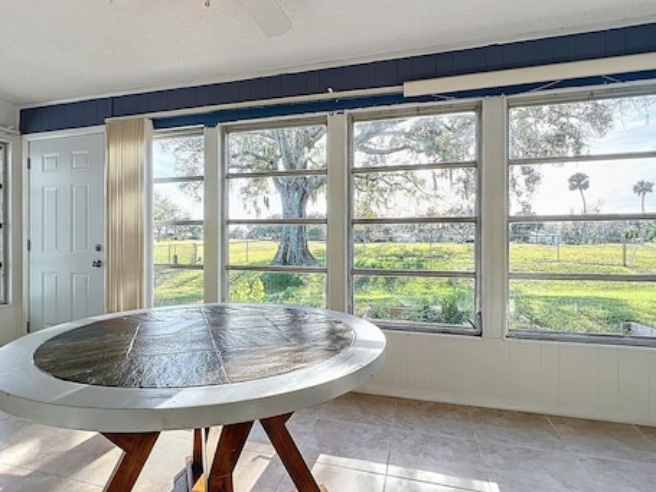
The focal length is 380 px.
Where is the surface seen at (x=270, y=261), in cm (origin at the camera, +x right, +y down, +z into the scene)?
(-51, 14, 333)

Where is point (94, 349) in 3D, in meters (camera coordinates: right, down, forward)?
(-0.83, 0.37, 1.30)

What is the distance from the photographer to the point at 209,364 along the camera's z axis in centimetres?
118

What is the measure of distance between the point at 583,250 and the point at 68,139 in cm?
466

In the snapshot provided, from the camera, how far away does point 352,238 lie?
314cm

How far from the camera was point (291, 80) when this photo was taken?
315 cm

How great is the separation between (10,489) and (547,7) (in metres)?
3.85

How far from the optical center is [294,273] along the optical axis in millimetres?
3273

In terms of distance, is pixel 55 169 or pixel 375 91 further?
pixel 55 169

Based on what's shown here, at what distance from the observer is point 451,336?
9.41 feet

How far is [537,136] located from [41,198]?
182 inches

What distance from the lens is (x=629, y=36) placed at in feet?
8.44

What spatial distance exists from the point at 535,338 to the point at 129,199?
11.7ft

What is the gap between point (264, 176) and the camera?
3337 millimetres

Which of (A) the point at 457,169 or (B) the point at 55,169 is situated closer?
(A) the point at 457,169

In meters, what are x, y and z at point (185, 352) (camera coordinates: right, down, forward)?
(-0.49, 0.37, 1.29)

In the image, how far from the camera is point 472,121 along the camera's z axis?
2934 mm

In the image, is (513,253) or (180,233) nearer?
(513,253)

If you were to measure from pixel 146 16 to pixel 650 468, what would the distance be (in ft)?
12.5

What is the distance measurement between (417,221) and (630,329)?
62.2 inches

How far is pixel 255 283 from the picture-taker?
11.0ft
